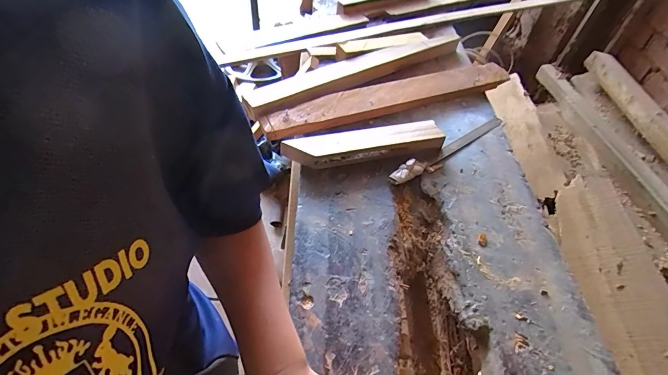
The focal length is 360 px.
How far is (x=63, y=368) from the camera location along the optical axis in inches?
6.29

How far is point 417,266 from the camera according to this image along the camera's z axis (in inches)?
22.03

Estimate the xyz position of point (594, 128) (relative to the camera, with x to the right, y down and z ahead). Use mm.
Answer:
(788, -180, 1100)

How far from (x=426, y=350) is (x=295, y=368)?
36.1cm

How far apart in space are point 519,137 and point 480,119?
474mm

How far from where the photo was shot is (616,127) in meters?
1.224

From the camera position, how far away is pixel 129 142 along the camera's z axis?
23.5 centimetres

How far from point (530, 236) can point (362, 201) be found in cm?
26.0

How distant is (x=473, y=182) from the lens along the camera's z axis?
623 millimetres

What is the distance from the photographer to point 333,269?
49.9 centimetres

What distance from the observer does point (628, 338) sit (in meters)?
0.724

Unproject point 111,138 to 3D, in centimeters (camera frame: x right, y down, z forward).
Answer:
(-14.2, -3.1, 23.2)

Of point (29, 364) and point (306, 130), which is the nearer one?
point (29, 364)

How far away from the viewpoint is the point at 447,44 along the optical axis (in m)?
0.931

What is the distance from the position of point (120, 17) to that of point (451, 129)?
624 millimetres

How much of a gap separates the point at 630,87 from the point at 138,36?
5.116ft

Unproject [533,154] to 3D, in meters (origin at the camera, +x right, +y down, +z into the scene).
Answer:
(0.580, -0.096, 1.056)

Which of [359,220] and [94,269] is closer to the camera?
[94,269]

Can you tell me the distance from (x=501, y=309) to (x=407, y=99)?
1.390ft

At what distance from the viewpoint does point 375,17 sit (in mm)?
1043

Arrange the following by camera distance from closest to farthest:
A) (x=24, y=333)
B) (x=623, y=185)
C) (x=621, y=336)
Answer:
(x=24, y=333) → (x=621, y=336) → (x=623, y=185)

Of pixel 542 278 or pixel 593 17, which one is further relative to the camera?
pixel 593 17

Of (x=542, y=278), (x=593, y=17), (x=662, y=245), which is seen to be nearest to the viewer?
(x=542, y=278)
